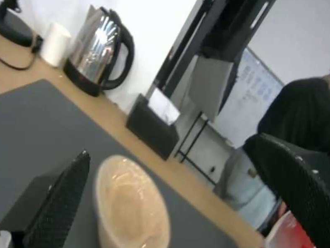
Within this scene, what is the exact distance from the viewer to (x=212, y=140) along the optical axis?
311.5cm

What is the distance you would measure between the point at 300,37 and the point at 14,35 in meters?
3.138

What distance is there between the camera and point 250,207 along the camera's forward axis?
4.305 feet

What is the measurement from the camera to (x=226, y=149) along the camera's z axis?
10.158 feet

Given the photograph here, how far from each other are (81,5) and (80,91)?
278 mm

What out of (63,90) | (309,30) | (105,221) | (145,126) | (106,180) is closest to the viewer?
(105,221)

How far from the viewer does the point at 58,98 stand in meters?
0.536

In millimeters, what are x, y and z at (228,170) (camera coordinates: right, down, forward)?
(443, 244, 1446)

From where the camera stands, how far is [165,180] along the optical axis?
68.8cm

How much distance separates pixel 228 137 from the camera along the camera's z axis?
9.629ft

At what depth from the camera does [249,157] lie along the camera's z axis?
1.367 meters

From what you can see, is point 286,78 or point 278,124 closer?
point 278,124

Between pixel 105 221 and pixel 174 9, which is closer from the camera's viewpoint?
pixel 105 221

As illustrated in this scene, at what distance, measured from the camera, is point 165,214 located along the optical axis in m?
0.396

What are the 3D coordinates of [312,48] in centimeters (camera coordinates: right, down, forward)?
(189.9, -73.2, 270.6)

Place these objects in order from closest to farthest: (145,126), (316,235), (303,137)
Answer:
(316,235), (145,126), (303,137)

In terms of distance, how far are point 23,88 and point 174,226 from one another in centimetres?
44.2

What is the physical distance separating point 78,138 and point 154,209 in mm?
226

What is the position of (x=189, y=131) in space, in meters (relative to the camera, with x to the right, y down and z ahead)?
(0.344, 0.084, 2.924)

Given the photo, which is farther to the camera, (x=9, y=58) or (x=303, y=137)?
(x=303, y=137)

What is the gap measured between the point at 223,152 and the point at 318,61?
59.06 inches

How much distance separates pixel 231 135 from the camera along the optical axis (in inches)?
115.20
